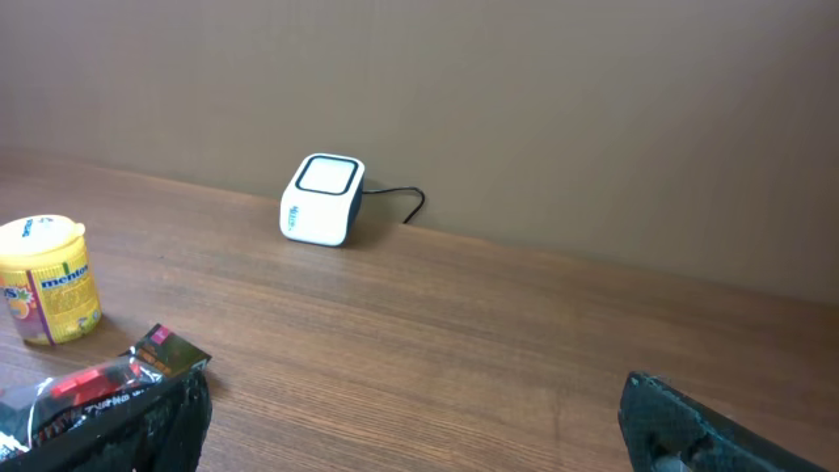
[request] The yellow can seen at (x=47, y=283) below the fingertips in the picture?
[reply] no
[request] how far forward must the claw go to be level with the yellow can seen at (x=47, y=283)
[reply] about 201 mm
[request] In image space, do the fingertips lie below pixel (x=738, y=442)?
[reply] no
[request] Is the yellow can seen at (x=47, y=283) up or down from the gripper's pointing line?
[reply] down
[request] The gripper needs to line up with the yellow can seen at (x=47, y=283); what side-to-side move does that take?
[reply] left by 280 mm
